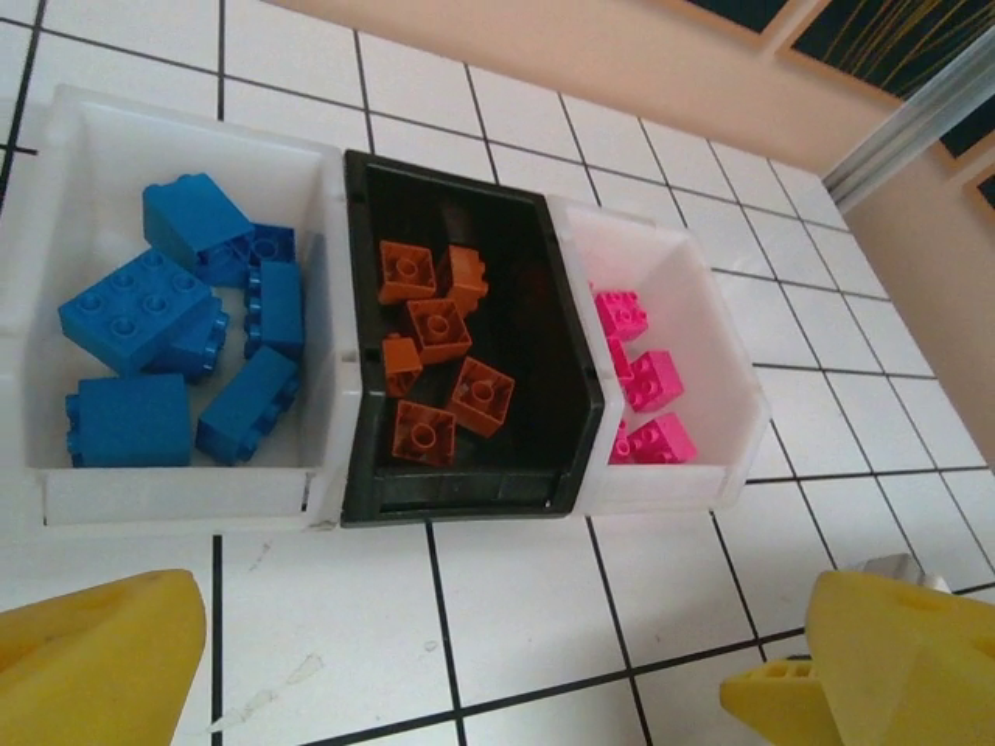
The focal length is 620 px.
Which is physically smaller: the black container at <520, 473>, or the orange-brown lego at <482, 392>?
orange-brown lego

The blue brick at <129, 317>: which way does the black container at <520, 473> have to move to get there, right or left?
left

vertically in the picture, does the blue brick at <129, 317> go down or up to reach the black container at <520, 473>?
down

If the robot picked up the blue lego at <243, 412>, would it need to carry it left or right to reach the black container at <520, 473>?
right

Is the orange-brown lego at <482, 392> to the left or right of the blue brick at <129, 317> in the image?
right

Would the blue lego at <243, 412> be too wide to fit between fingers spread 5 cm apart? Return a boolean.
False

